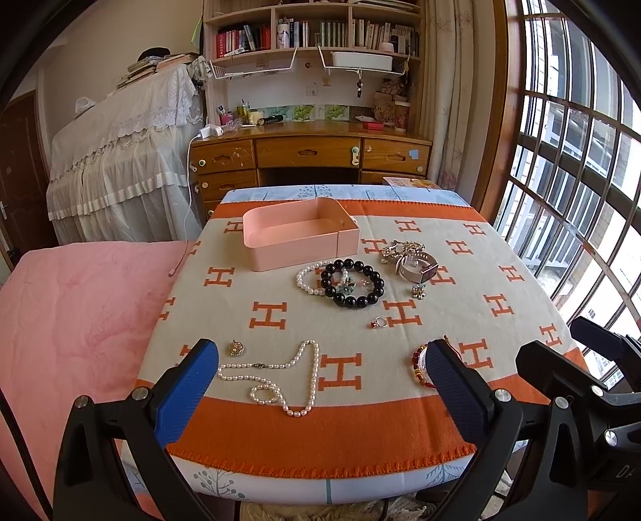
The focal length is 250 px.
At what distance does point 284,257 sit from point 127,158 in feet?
4.151

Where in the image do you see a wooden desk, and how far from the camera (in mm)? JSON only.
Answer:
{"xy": [308, 154], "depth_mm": 1053}

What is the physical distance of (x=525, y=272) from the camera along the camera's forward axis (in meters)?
0.367

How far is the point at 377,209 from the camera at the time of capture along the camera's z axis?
524mm

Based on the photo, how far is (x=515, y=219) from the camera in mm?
748

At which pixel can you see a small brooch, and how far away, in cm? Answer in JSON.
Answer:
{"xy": [419, 291], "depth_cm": 33.0}

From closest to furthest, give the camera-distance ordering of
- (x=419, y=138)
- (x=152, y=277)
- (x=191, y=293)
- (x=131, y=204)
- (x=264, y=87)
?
1. (x=191, y=293)
2. (x=152, y=277)
3. (x=419, y=138)
4. (x=131, y=204)
5. (x=264, y=87)

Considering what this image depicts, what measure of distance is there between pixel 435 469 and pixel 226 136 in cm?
133.7

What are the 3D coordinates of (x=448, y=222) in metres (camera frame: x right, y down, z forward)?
(0.292, -0.113, 0.496)

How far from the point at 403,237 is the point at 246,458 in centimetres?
42.9

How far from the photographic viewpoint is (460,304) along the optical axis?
0.318 metres

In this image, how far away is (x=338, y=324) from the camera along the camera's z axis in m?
0.300

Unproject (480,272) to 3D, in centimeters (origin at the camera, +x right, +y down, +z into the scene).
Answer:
(28.6, 0.1, 36.9)

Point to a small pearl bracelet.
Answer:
(310,279)

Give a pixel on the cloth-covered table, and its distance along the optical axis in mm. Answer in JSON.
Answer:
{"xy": [280, 425], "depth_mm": 206}

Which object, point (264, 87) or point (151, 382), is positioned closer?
point (151, 382)

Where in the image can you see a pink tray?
[298, 237]

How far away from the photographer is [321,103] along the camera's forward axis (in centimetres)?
131.2

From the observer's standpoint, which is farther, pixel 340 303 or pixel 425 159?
pixel 425 159

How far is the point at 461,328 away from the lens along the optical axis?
286 mm

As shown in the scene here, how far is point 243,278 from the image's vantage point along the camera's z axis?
1.191 feet

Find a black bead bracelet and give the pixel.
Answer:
(355, 283)

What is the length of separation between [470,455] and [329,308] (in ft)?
0.822
